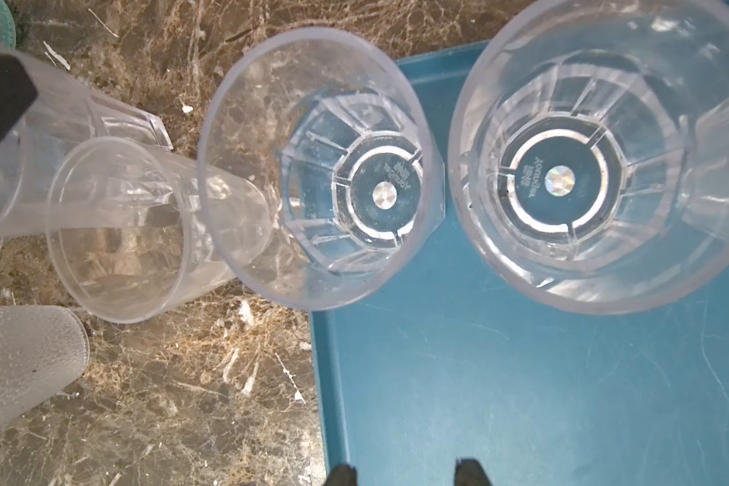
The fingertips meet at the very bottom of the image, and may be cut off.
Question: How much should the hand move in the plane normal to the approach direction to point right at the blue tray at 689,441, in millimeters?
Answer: 138 mm to the right, 72 mm down

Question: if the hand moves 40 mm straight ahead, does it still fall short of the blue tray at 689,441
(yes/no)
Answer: yes

